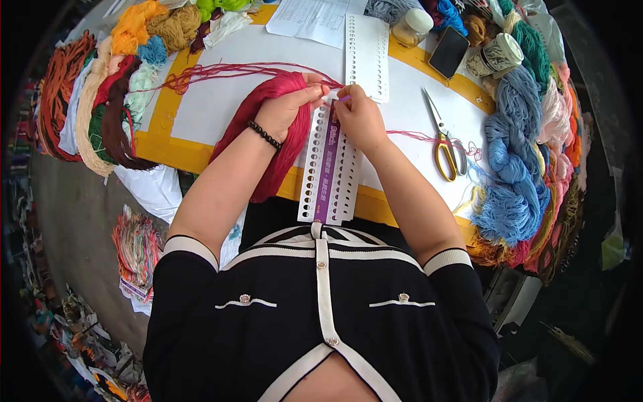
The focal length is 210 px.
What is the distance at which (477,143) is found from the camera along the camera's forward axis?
41.0cm

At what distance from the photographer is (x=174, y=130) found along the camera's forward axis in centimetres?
36.9

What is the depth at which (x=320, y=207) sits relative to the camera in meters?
0.40

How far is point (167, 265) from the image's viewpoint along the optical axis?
212 millimetres

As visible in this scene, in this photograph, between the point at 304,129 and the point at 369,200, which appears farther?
the point at 369,200

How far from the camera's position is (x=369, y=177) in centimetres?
40.7

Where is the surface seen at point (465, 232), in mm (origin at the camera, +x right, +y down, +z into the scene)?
(382, 78, 436)

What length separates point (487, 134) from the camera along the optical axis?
40.5 centimetres

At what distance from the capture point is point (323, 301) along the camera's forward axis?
218 mm

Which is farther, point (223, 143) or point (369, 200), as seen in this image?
point (369, 200)

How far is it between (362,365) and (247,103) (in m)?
0.39

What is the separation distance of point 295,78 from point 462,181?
0.43 metres

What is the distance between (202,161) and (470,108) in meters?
0.67

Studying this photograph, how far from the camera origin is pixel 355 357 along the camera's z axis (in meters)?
0.16

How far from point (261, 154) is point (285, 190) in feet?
0.37

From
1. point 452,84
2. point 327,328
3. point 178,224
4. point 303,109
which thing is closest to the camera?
point 327,328

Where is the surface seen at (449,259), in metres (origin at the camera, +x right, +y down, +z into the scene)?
(0.195, 0.084, 0.255)

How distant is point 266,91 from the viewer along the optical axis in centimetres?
27.2

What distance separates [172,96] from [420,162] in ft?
1.96

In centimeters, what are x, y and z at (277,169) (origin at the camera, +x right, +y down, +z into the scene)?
(-7.0, -5.6, 35.0)

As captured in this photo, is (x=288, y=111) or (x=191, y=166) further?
(x=191, y=166)

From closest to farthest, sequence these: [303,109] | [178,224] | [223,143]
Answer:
[178,224] → [303,109] → [223,143]

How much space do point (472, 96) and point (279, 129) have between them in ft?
1.71
